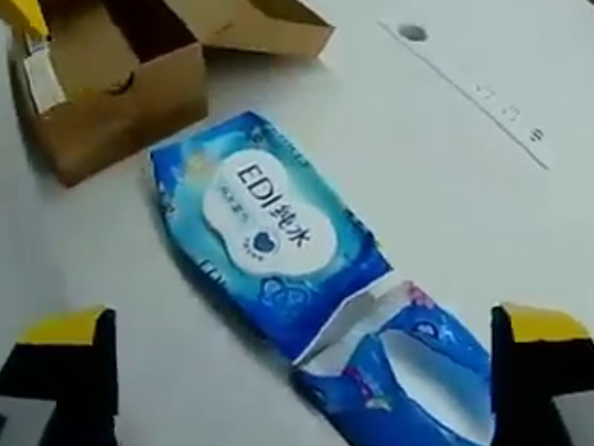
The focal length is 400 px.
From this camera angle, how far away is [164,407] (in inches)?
9.73

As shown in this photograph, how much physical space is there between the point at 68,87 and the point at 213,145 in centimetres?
21.3

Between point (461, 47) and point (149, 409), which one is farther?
point (461, 47)

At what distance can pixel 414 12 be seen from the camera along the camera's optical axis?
0.49 m

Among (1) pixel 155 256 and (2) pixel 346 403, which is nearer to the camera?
(2) pixel 346 403

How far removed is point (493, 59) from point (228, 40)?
0.37 metres

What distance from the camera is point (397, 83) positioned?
41.1 cm

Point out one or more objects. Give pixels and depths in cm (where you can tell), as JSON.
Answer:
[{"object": "round cable port", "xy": [410, 34]}, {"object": "brown cardboard shoe box", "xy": [141, 44], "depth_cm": 40.3}]

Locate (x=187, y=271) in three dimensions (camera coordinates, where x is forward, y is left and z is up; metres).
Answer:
(0.296, 0.084, -0.040)

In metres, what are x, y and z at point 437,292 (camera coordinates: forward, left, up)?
(0.303, -0.111, -0.059)

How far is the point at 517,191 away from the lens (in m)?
0.35

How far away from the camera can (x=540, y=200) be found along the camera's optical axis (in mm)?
351

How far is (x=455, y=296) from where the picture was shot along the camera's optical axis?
30.1 centimetres

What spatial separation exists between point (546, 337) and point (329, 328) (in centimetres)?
17.4

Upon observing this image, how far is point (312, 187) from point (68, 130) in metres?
0.20

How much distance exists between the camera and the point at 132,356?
261 millimetres

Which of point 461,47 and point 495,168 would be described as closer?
point 495,168

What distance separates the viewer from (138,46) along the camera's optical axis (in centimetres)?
40.4
